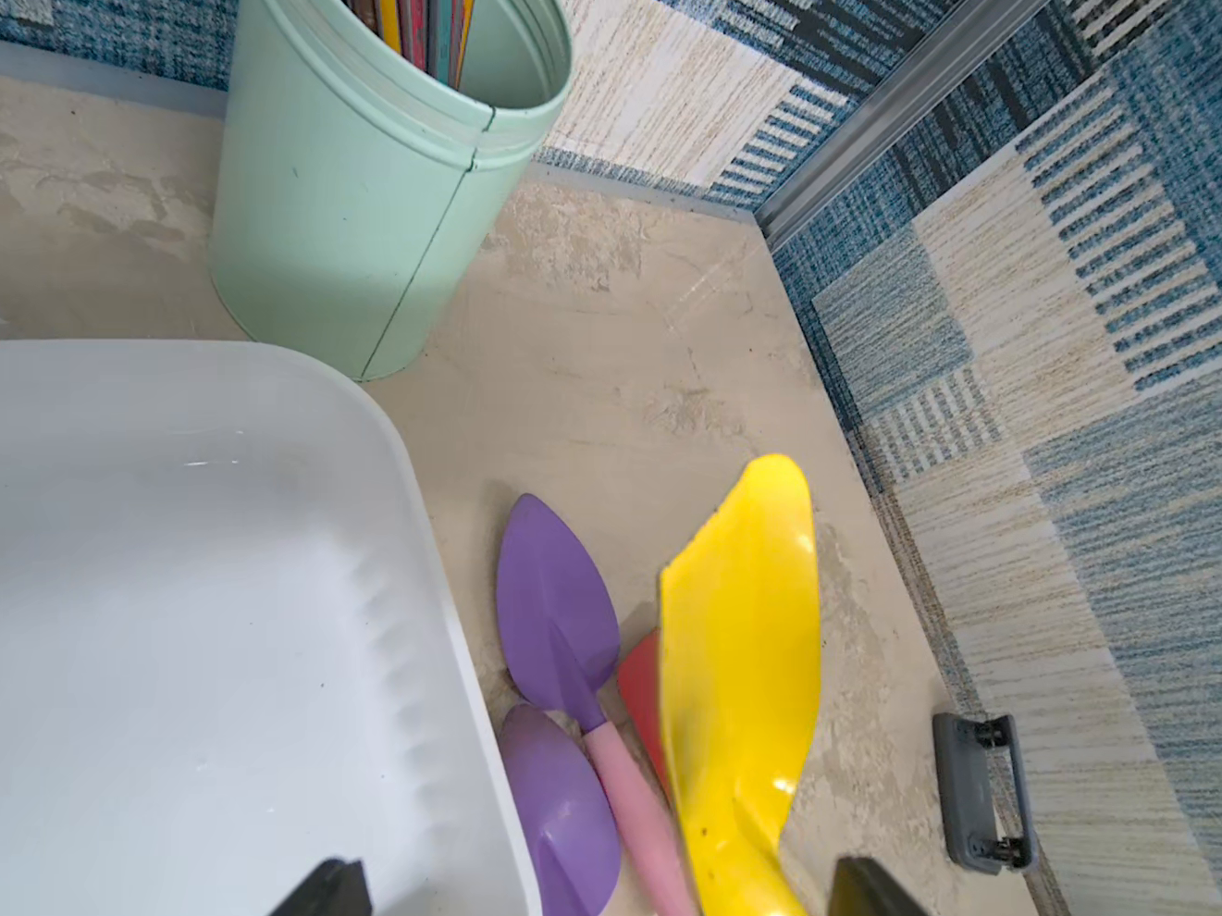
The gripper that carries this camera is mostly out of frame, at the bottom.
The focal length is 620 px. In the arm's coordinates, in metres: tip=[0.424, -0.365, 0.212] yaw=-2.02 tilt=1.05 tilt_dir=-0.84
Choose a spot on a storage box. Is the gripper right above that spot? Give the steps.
Storage box: at (80, 624)
Where the gripper would land: (327, 874)
Offset right in the image ≈ -0.096 m
Offset up in the image ≈ 0.073 m
Image right, in the arm's axes = (cos(yaw), sin(yaw)) = (cos(-2.02), sin(-2.02)) = (-0.434, -0.901)
Image up, in the arm's axes = (-sin(yaw), cos(yaw)) = (0.901, -0.434)
Move = offset right × image right + offset up × image up = -0.096 × (-0.434, -0.901) + 0.073 × (0.901, -0.434) = (0.107, 0.055) m
New position = tip + move = (0.424, -0.365) + (0.107, 0.055) = (0.531, -0.310) m
Length of the move = √(0.107² + 0.055²) = 0.120 m
Lined up (within 0.02 m)? 0.120 ≥ 0.02, so no
